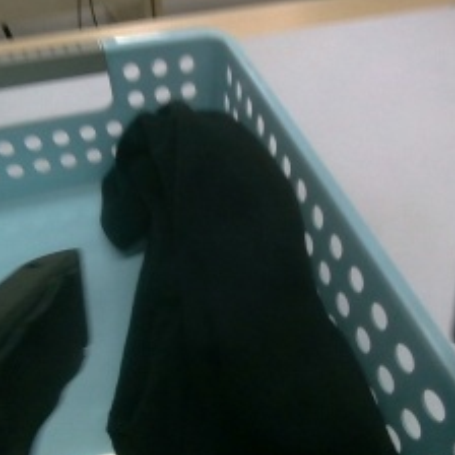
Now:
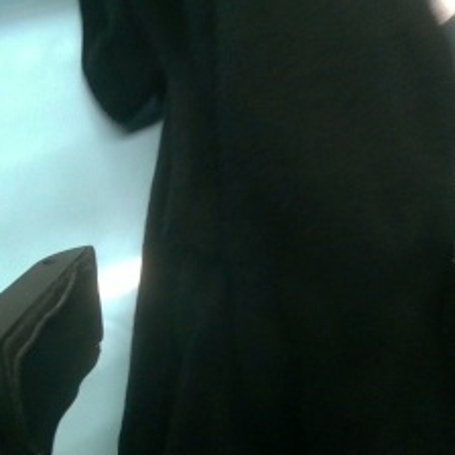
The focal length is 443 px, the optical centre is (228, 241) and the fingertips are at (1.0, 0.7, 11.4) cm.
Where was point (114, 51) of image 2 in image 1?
[122, 207]
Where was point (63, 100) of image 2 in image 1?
[87, 240]
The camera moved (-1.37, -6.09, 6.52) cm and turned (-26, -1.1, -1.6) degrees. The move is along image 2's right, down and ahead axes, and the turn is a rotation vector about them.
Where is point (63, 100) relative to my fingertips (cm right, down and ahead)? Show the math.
Match in image 1: (87, 240)
Lens distortion: small
With the camera's turn undone = (87, 240) rotated by (26, 1.1, 1.6) degrees = (84, 20)
Parallax in y = 20 - 100 = -80 px
Pixels from centre = 20 - 241 = -221 px
Depth = (focal length × move down - pixels from centre × move ahead) / parallax = (443 × (-6.09) - (-221) × 6.52) / (-80) = (-2697.87 - (-1440.92)) / (-80) = -1256.95 / (-80) = 15.7 cm
Right of the camera = (x - centre x) × depth / focal length = (63 - 228) × 15.7 / 443 = -5.8 cm
Down from the camera = (y - centre y) × depth / focal length = (100 - 241) × 15.7 / 443 = -5.0 cm
Offset = (right, down, depth) - fingertips = (-5.8, -5.0, 15.7) - (1.0, 0.7, 11.4) = (-6.8, -5.7, 4.3) cm
Between the fingers? no
